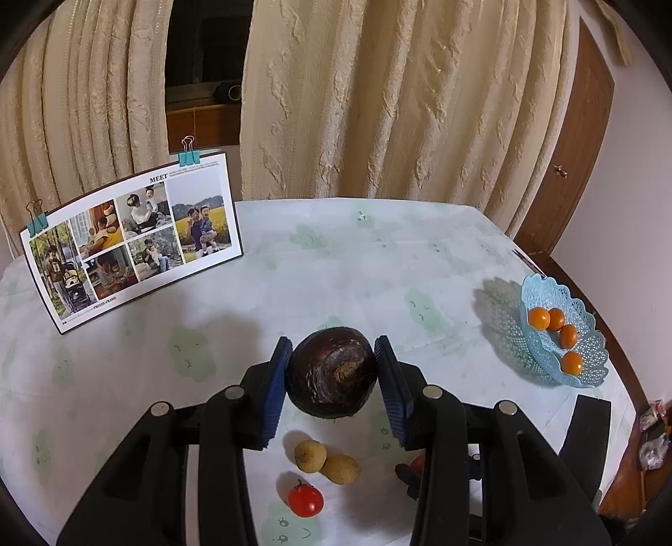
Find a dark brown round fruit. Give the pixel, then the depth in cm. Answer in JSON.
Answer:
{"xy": [331, 373], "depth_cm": 10.0}

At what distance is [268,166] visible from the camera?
0.598 metres

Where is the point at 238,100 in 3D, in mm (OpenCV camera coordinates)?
(-225, -421, 479)

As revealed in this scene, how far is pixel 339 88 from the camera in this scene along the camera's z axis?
0.431 metres

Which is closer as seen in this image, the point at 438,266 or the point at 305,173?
the point at 438,266

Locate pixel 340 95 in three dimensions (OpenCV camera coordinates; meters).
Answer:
(0.014, -0.379, 0.443)

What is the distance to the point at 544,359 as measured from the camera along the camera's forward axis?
0.226 metres

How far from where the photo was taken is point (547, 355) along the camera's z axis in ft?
0.717

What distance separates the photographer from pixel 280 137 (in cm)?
55.2

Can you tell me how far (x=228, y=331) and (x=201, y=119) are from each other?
54.4cm

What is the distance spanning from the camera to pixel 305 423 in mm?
197

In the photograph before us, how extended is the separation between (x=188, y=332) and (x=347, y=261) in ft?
0.751

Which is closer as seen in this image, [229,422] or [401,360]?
[229,422]

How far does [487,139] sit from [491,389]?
0.850 m

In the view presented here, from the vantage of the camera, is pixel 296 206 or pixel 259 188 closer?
pixel 296 206

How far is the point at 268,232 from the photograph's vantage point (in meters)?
0.386

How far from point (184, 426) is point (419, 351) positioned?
25.4 centimetres

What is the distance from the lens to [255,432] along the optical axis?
61 mm
